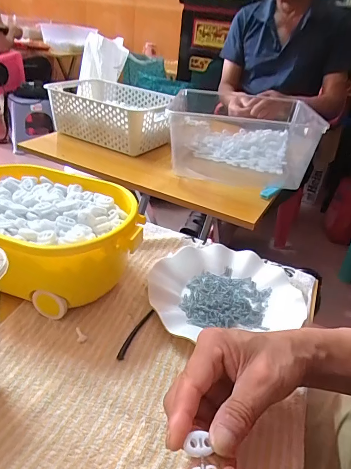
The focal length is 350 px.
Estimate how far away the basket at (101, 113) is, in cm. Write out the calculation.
Opposite edges: (49, 103), (170, 132)
Real span ≈ 32.1 cm
Span in the image = √((170 - 49)² + (132 - 103)²) = 124 px
Depth = focal length · real span / span in the image = 350 · 32.1 / 124 = 90.6 cm
